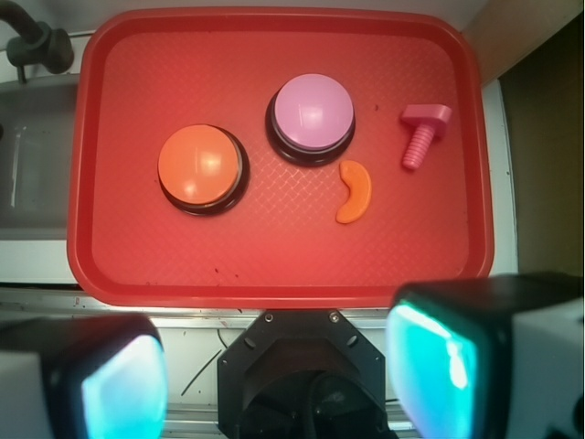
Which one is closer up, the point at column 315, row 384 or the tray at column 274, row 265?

point at column 315, row 384

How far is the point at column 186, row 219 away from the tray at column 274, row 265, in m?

0.098

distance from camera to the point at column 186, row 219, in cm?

29.5

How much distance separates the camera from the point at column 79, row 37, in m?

0.311

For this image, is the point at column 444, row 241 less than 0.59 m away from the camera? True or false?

True

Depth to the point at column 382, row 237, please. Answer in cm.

29.9

